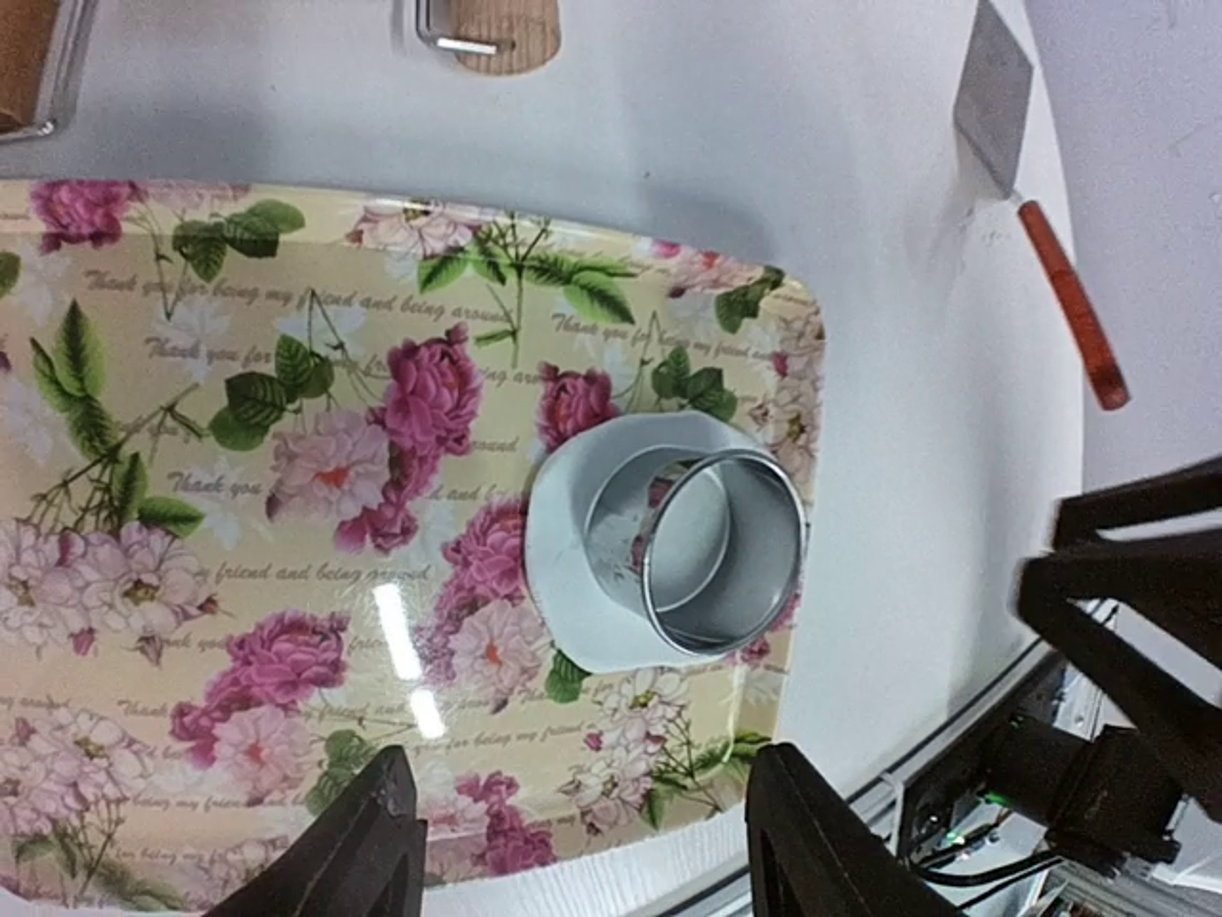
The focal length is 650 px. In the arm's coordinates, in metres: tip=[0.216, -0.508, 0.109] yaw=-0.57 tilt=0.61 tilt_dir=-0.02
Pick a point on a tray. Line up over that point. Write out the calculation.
Tray: at (287, 402)
Spot straight below the gripper: (413, 579)
Gap right in the image ≈ -0.033 m
Gap up in the image ≈ 0.055 m
Image right, in the arm's axes = (cos(yaw), sin(yaw)) = (cos(-0.57), sin(-0.57)) = (0.842, -0.540)
Image up, in the arm's axes = (-sin(yaw), cos(yaw)) = (0.540, 0.842)
Move = gap right × image right + gap up × image up = -0.033 × (0.842, -0.540) + 0.055 × (0.540, 0.842) = (0.002, 0.064) m
Goal = tip + move = (0.216, -0.508) + (0.002, 0.064) = (0.218, -0.444) m
Distance to move = √(0.002² + 0.064²) = 0.064 m
Lined up before moving (within 0.02 m)? 0.064 ≥ 0.02, so no
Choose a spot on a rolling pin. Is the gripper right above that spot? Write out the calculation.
Rolling pin: at (527, 23)
Spot straight below the gripper: (413, 579)
Gap right in the image ≈ 0.026 m
Gap up in the image ≈ 0.158 m
Image right, in the arm's axes = (cos(yaw), sin(yaw)) = (cos(-0.57), sin(-0.57)) = (0.842, -0.540)
Image up, in the arm's axes = (-sin(yaw), cos(yaw)) = (0.540, 0.842)
Move = gap right × image right + gap up × image up = 0.026 × (0.842, -0.540) + 0.158 × (0.540, 0.842) = (0.107, 0.119) m
Goal = tip + move = (0.216, -0.508) + (0.107, 0.119) = (0.323, -0.389) m
Distance to move = √(0.107² + 0.119²) = 0.160 m
Lined up (within 0.02 m)? 0.160 ≥ 0.02, so no
